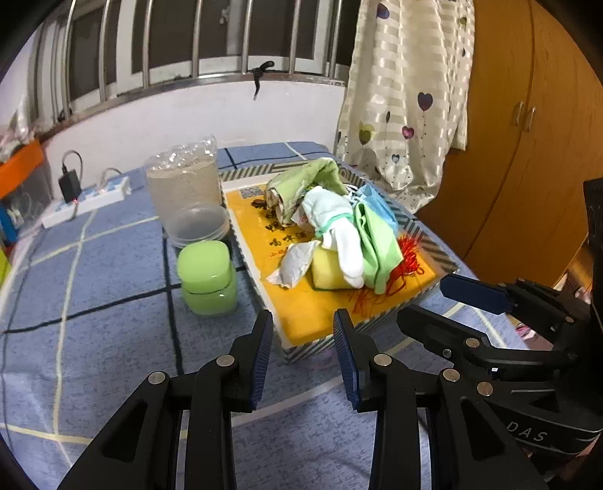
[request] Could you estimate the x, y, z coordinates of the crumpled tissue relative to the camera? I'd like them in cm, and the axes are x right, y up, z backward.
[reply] (-0.9, -0.7, -23.7)
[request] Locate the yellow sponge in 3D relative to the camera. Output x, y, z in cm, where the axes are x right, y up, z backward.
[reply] (2.8, -1.6, -23.2)
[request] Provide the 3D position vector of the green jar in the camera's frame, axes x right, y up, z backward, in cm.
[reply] (-7.5, -1.7, -17.6)
